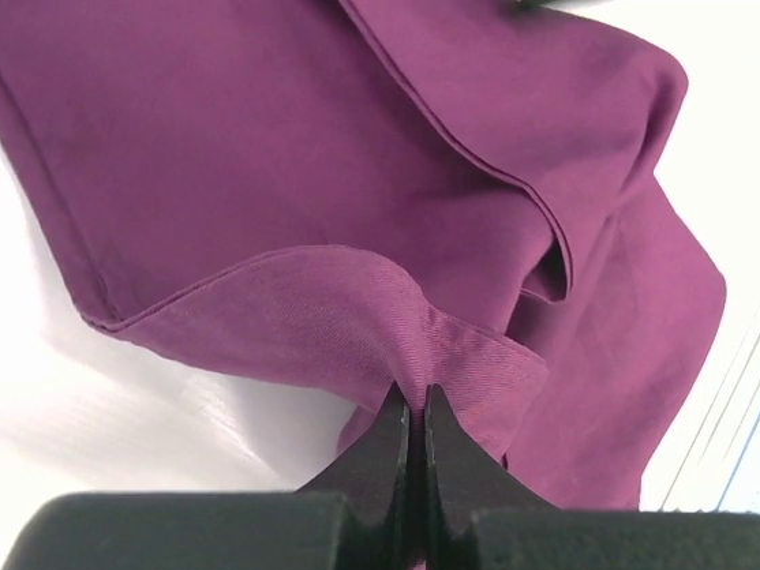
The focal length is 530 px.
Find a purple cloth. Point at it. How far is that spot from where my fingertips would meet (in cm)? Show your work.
Where the fingertips would meet: at (418, 404), depth ≈ 14.9 cm
Purple cloth: at (348, 197), depth ≈ 25.5 cm
Ahead = object depth − fingertip depth = 25.5 − 14.9 = 10.6 cm
Right of the fingertips ≈ -3.4 cm
Down from the fingertips ≈ -8.5 cm
Distance = √(ahead² + right² + down²) = √(10.6² + (-3.4)² + (-8.5)²) = 14.0 cm
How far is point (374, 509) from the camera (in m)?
0.073
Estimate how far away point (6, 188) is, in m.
0.206
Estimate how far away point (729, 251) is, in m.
0.439
